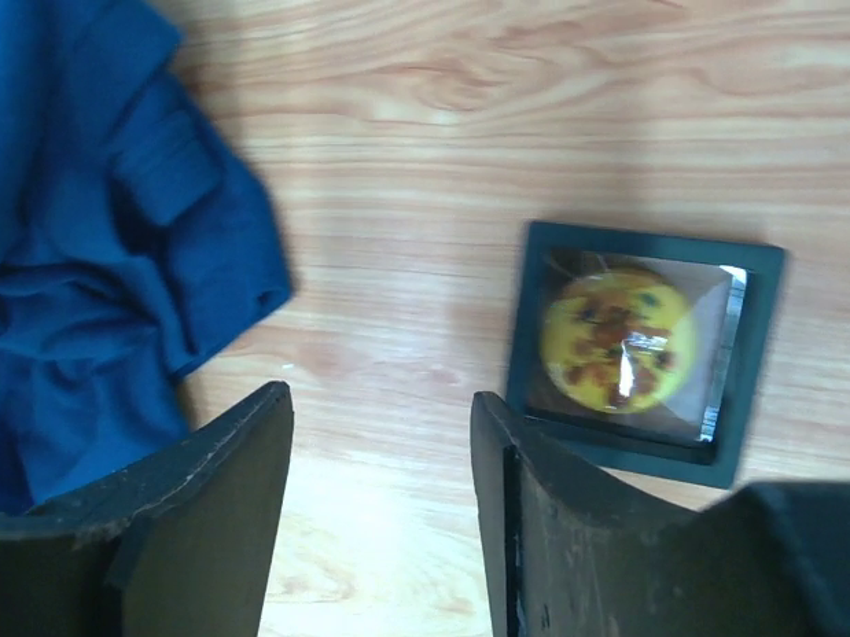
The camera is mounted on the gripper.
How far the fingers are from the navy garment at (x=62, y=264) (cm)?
The Euclidean distance from the gripper fingertips to the navy garment at (x=62, y=264) is 13.6 cm.
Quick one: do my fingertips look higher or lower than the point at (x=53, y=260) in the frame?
In the frame, the fingertips appear lower than the point at (x=53, y=260).
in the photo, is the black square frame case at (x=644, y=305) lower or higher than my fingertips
The black square frame case at (x=644, y=305) is higher in the photo.
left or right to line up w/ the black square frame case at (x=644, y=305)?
With respect to the fingers, the black square frame case at (x=644, y=305) is located on the right.
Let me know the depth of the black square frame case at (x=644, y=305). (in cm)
Relative to the camera, the black square frame case at (x=644, y=305) sits at a depth of 16.9 cm.
